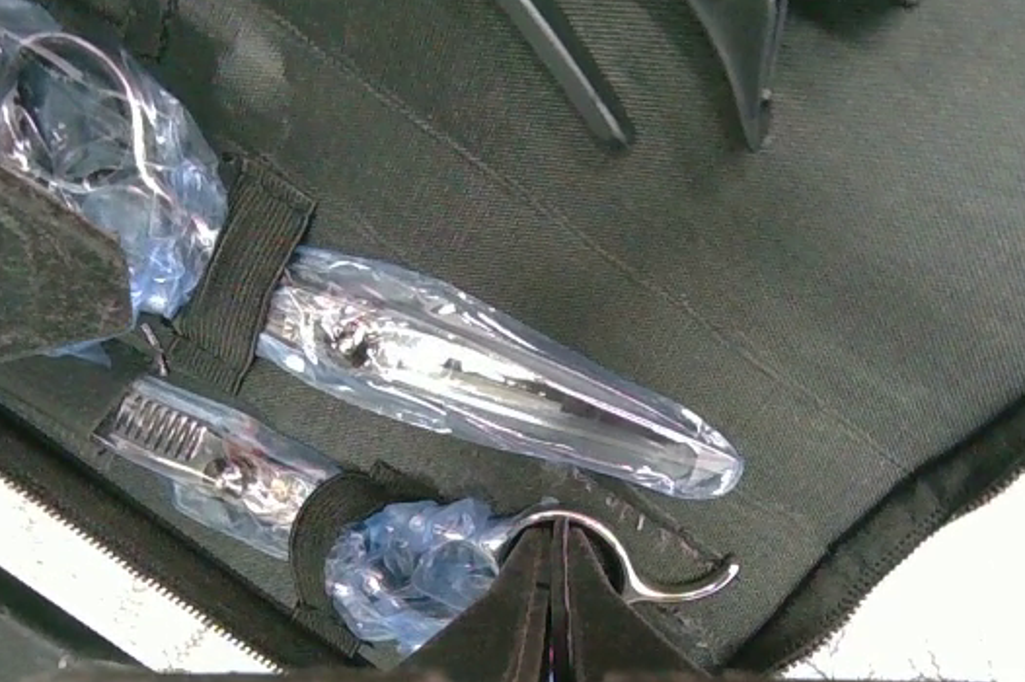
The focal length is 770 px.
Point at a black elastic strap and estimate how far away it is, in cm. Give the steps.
Pixel: (269, 211)
Edge pixels: (202, 379), (279, 174)
Size in the image = √((279 - 202)² + (379 - 174)²) = 219 px
True size ≈ 4.2 cm
Distance = focal length × true size / size in the image = 770 × 4.2 / 219 = 14.8 cm
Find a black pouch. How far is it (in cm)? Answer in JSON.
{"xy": [897, 297], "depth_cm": 12.9}
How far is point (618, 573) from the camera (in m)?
0.150
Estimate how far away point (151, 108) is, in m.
0.135
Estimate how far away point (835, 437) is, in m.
0.137
